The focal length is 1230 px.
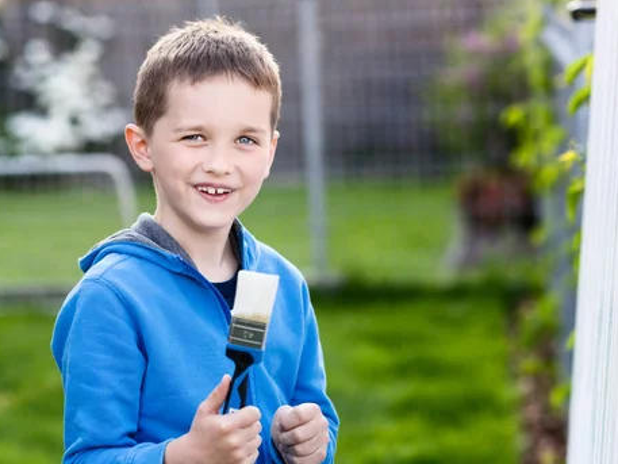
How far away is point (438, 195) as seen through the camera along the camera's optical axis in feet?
24.0

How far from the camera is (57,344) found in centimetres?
188

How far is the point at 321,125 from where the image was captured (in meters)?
6.99

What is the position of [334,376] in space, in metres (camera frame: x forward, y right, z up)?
(5.53, 0.12, -0.65)

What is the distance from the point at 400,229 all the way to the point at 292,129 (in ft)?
3.67

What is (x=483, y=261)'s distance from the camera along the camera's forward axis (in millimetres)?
7286

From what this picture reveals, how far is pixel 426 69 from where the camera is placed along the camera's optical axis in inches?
276

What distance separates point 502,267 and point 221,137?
548 cm

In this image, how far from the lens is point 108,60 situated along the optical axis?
717 cm

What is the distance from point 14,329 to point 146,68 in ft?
15.9

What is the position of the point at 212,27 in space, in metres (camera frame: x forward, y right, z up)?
(1.94, -0.15, 0.32)

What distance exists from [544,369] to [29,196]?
3.15m

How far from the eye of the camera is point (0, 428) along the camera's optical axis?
16.4 ft

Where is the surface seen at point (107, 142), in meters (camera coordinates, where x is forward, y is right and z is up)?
(7.18, -1.18, 0.52)

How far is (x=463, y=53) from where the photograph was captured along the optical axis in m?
7.02

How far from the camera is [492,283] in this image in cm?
699

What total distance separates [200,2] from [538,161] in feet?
7.83

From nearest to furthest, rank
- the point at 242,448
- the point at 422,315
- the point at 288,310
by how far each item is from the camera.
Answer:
the point at 242,448, the point at 288,310, the point at 422,315

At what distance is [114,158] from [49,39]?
0.79 metres

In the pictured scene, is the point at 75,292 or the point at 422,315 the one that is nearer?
the point at 75,292

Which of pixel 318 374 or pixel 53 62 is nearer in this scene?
pixel 318 374

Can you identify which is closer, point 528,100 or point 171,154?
point 171,154

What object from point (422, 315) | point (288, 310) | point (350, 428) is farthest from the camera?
point (422, 315)
